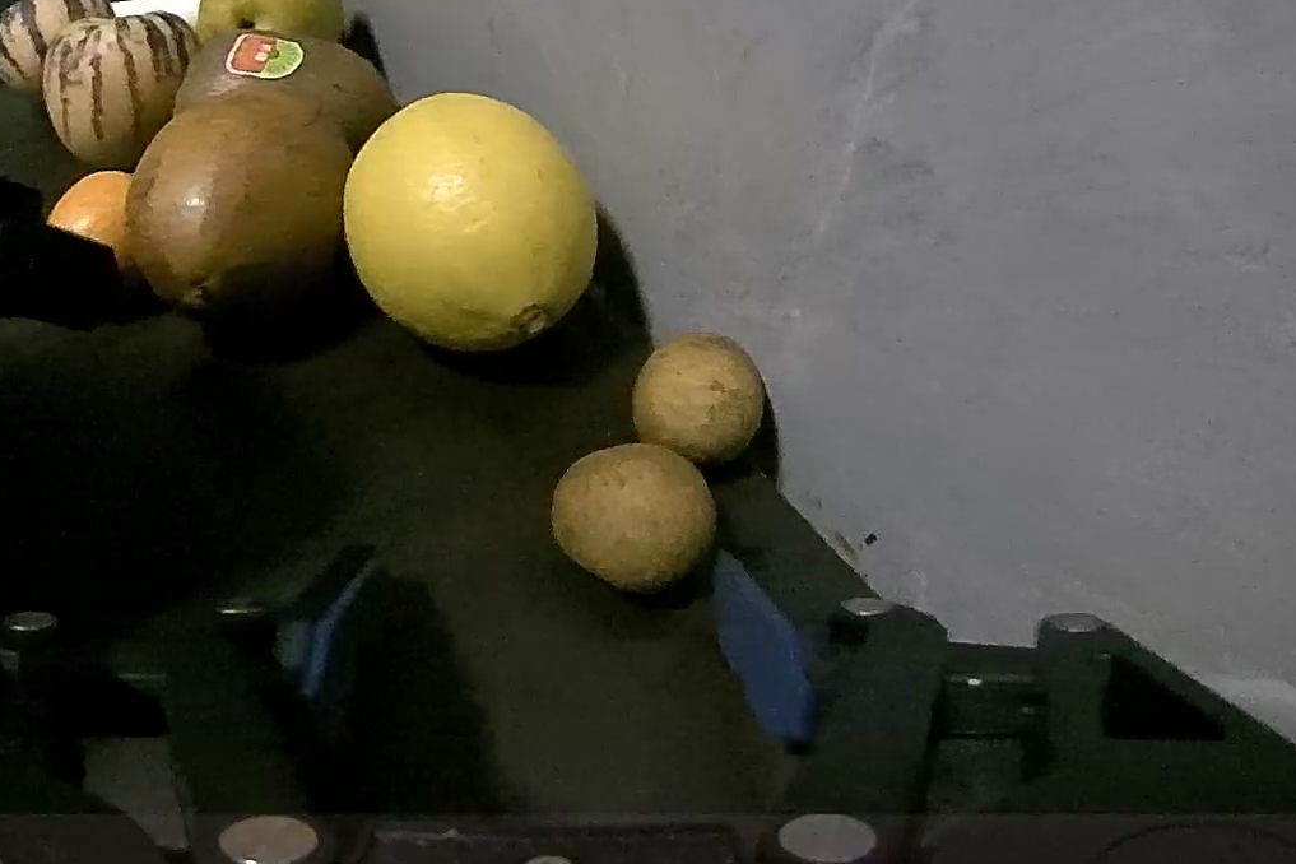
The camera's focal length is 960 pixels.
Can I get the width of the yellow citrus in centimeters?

Around 5.1 cm, I'd say.

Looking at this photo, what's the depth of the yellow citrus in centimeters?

19.0 cm from the camera.

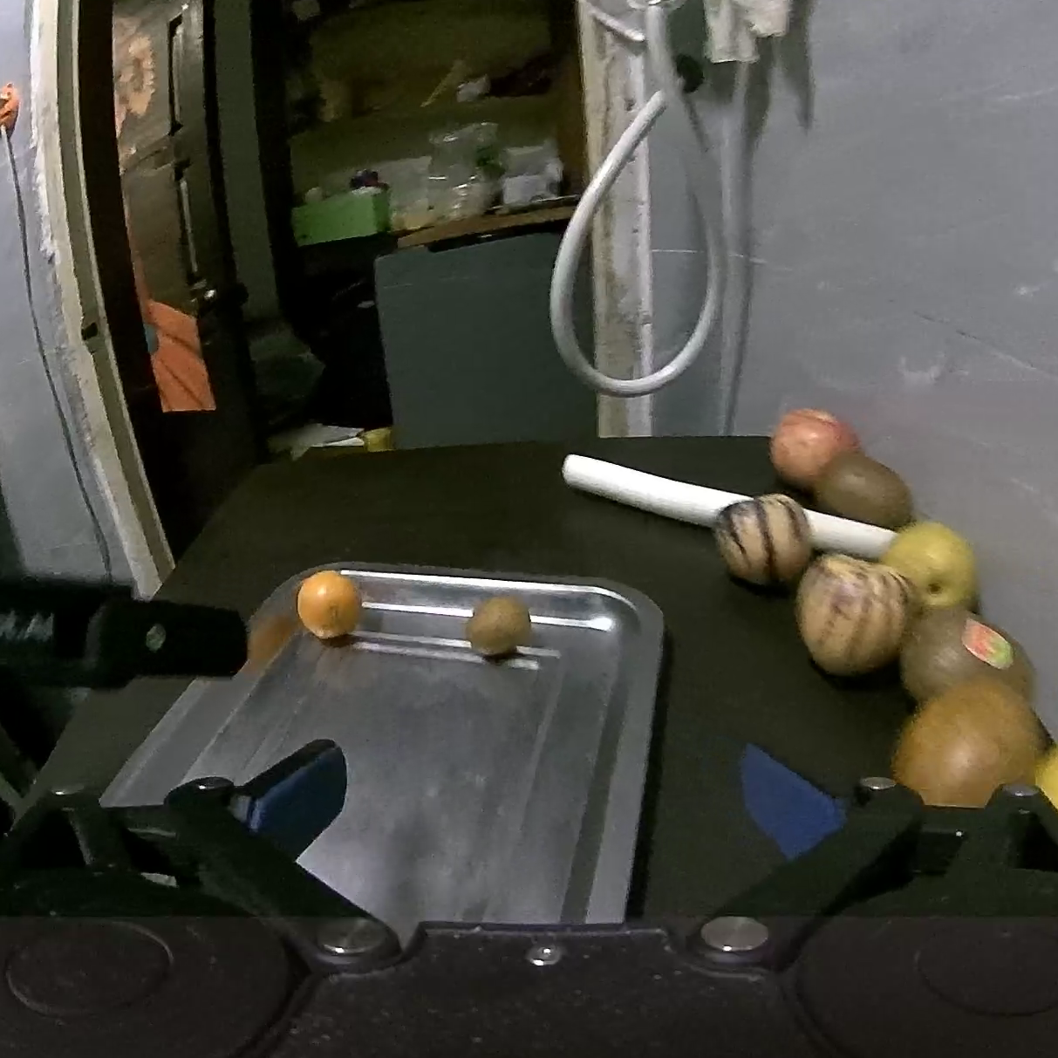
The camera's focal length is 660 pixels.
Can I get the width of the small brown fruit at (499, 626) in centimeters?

Around 2.9 cm, I'd say.

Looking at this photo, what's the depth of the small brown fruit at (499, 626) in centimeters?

29.4 cm from the camera.

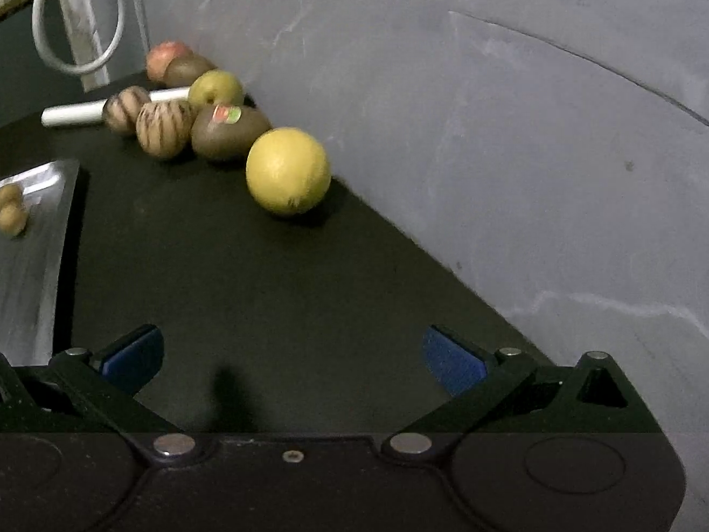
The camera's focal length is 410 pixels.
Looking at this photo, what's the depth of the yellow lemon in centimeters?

24.8 cm from the camera.

